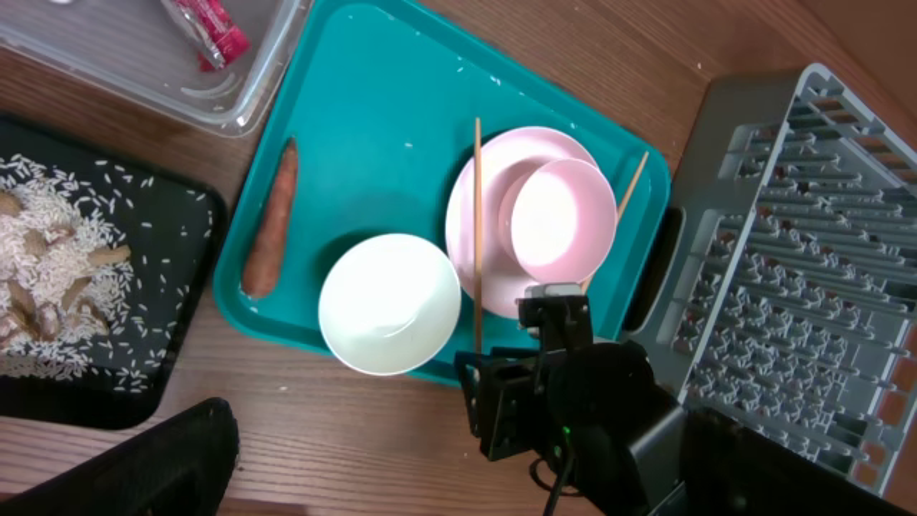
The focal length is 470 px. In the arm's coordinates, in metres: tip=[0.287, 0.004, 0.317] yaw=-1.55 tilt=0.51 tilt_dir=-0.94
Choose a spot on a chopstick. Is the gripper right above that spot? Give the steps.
Chopstick: pixel (479, 230)
Where the gripper would land: (297, 238)
Offset right in the image ≈ 0.154 m
Offset up in the image ≈ 0.005 m
Image right, in the arm's axes = (cos(yaw), sin(yaw)) = (cos(-1.55), sin(-1.55)) = (0.021, -1.000)
Image up, in the arm's axes = (-sin(yaw), cos(yaw)) = (1.000, 0.021)
Move = offset right × image right + offset up × image up = 0.154 × (0.021, -1.000) + 0.005 × (1.000, 0.021) = (0.008, -0.154) m
Goal = tip + move = (0.287, 0.004) + (0.008, -0.154) = (0.295, -0.150) m
Distance to move = √(0.008² + (-0.154)²) = 0.154 m
Lined up (within 0.02 m)? 0.154 ≥ 0.02, so no
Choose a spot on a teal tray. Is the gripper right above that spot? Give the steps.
Teal tray: pixel (393, 80)
Where the gripper would land: (297, 238)
Offset right in the image ≈ 0.084 m
Offset up in the image ≈ 0.132 m
Image right, in the arm's axes = (cos(yaw), sin(yaw)) = (cos(-1.55), sin(-1.55)) = (0.021, -1.000)
Image up, in the arm's axes = (-sin(yaw), cos(yaw)) = (1.000, 0.021)
Move = offset right × image right + offset up × image up = 0.084 × (0.021, -1.000) + 0.132 × (1.000, 0.021) = (0.134, -0.081) m
Goal = tip + move = (0.287, 0.004) + (0.134, -0.081) = (0.421, -0.077) m
Distance to move = √(0.134² + (-0.081)²) = 0.157 m
Lined up (within 0.02 m)? 0.157 ≥ 0.02, so no
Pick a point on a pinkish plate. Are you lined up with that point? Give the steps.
Pinkish plate: pixel (526, 148)
Where the gripper would land: (297, 238)
Offset right in the image ≈ 0.210 m
Offset up in the image ≈ 0.080 m
Image right, in the arm's axes = (cos(yaw), sin(yaw)) = (cos(-1.55), sin(-1.55)) = (0.021, -1.000)
Image up, in the arm's axes = (-sin(yaw), cos(yaw)) = (1.000, 0.021)
Move = offset right × image right + offset up × image up = 0.210 × (0.021, -1.000) + 0.080 × (1.000, 0.021) = (0.084, -0.208) m
Goal = tip + move = (0.287, 0.004) + (0.084, -0.208) = (0.371, -0.204) m
Distance to move = √(0.084² + (-0.208)²) = 0.224 m
Lined up (within 0.02 m)? 0.224 ≥ 0.02, so no
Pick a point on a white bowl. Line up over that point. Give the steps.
White bowl: pixel (390, 301)
Where the gripper would land: (297, 238)
Offset right in the image ≈ 0.073 m
Offset up in the image ≈ -0.056 m
Image right, in the arm's axes = (cos(yaw), sin(yaw)) = (cos(-1.55), sin(-1.55)) = (0.021, -1.000)
Image up, in the arm's axes = (-sin(yaw), cos(yaw)) = (1.000, 0.021)
Move = offset right × image right + offset up × image up = 0.073 × (0.021, -1.000) + (-0.056) × (1.000, 0.021) = (-0.054, -0.074) m
Goal = tip + move = (0.287, 0.004) + (-0.054, -0.074) = (0.233, -0.070) m
Distance to move = √((-0.054)² + (-0.074)²) = 0.092 m
Lined up to begin with (within 0.02 m)? 0.092 ≥ 0.02, so no
